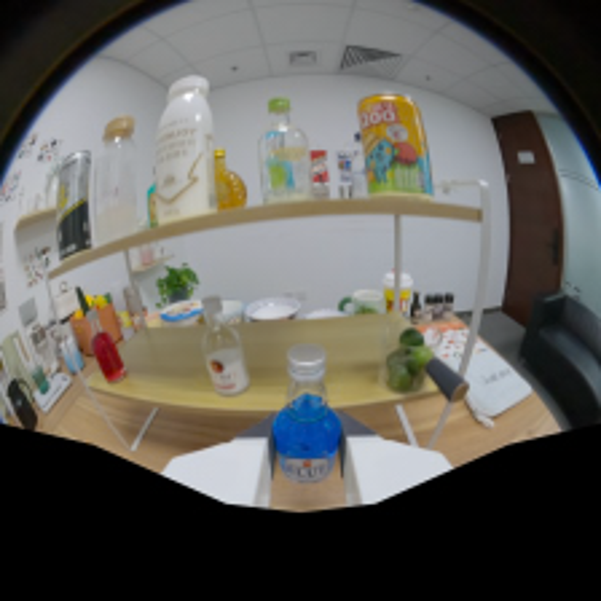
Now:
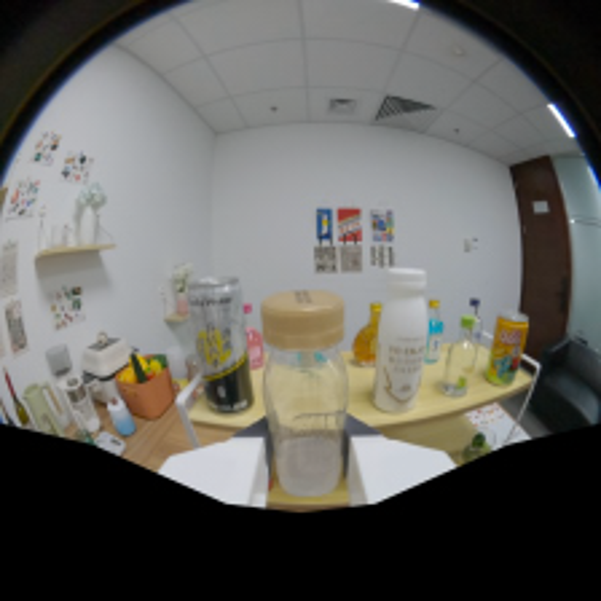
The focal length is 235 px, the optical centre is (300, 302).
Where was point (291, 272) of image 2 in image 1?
hidden
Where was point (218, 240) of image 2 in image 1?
hidden
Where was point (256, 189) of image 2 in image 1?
[219, 141]
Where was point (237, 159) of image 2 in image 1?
hidden
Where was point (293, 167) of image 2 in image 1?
[256, 117]
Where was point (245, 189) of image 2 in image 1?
hidden
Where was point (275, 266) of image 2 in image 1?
hidden
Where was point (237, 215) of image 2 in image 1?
hidden
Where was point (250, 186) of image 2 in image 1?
[214, 140]
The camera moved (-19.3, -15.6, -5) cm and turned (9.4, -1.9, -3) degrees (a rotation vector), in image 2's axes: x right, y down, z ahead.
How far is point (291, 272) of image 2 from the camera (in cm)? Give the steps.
Match in image 1: hidden, so can't triangulate
Depth by eye ≈ 204.0 cm
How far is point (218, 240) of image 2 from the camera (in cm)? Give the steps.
Match in image 1: hidden, so can't triangulate
Depth by eye ≈ 201.4 cm
